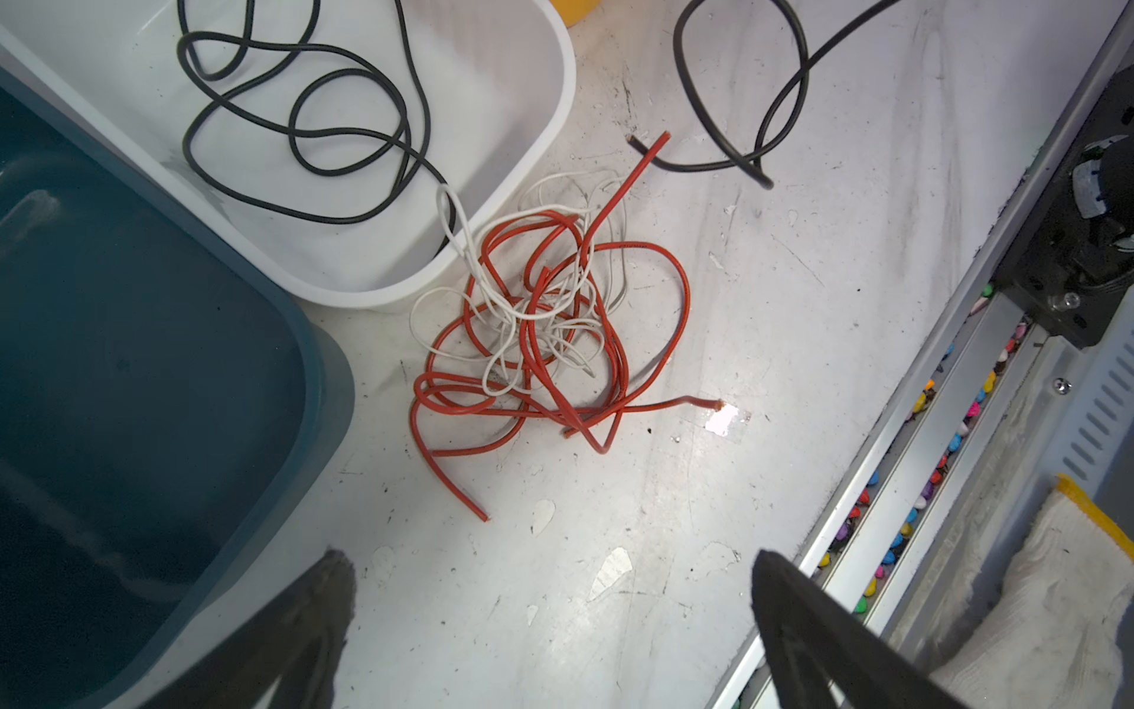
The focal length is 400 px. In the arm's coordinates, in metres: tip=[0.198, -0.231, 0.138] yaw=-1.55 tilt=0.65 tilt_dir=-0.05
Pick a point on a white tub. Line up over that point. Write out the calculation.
White tub: at (494, 57)
Where the gripper would land: (540, 493)
Error right in the picture: about -0.027 m
Error up in the picture: about 0.222 m
Picture right, in the arm's axes = (cos(yaw), sin(yaw)) = (cos(-1.55), sin(-1.55)) = (0.021, -1.000)
Picture up, in the arm's axes = (-sin(yaw), cos(yaw)) = (1.000, 0.021)
Move = error right * picture right + error up * picture up = -0.027 * (0.021, -1.000) + 0.222 * (1.000, 0.021) = (0.221, 0.032) m
Target = tip + move = (0.198, -0.231) + (0.221, 0.032) = (0.419, -0.199) m
Length of the move = sqrt(0.221^2 + 0.032^2) = 0.223 m
Lined up before moving (within 0.02 m)? 0.223 >= 0.02, so no
